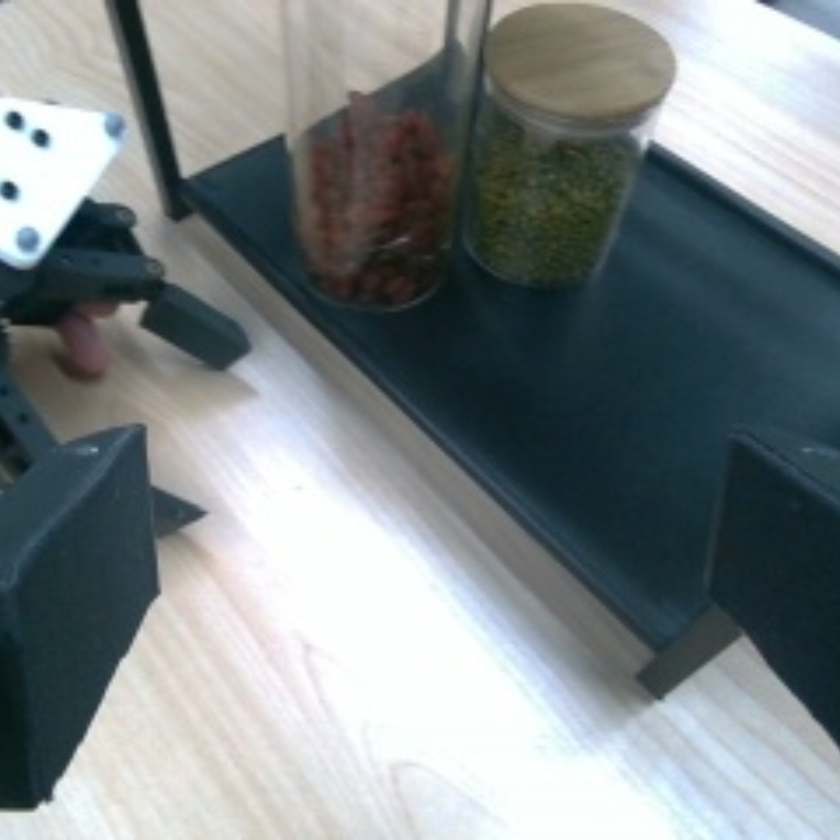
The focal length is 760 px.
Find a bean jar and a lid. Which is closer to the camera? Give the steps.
Bean jar: pixel (379, 54), depth ≈ 22.6 cm
Lid: pixel (579, 61), depth ≈ 26.5 cm
Depths: 22.6 < 26.5
Closer: bean jar
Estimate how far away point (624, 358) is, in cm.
30.1
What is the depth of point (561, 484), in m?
0.267
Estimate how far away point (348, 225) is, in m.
0.279
